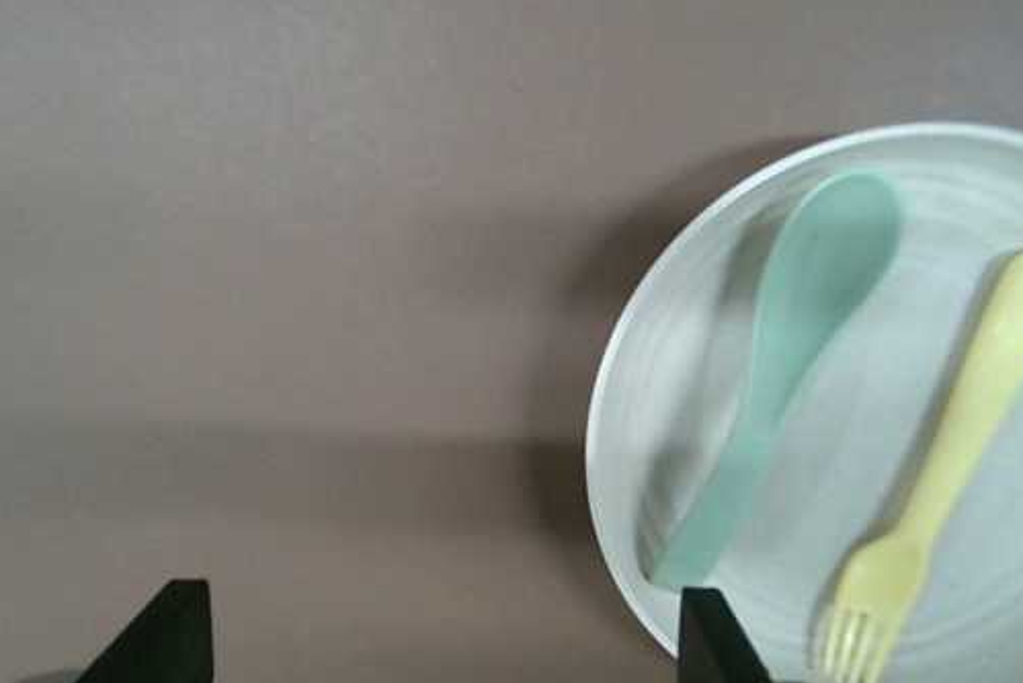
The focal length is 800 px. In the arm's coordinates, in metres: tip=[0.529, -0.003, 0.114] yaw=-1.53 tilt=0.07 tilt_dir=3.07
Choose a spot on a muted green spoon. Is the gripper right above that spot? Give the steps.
Muted green spoon: at (833, 249)
Where the gripper would land: (469, 455)
Offset right in the image ≈ 0.117 m
Offset up in the image ≈ 0.070 m
Image right, in the arm's axes = (cos(yaw), sin(yaw)) = (cos(-1.53), sin(-1.53)) = (0.041, -0.999)
Image up, in the arm's axes = (-sin(yaw), cos(yaw)) = (0.999, 0.041)
Move = offset right * image right + offset up * image up = 0.117 * (0.041, -0.999) + 0.070 * (0.999, 0.041) = (0.075, -0.114) m
Goal = tip + move = (0.529, -0.003) + (0.075, -0.114) = (0.604, -0.117) m
Length of the move = sqrt(0.075^2 + (-0.114)^2) = 0.136 m
Lined up (within 0.02 m)? 0.136 >= 0.02, so no
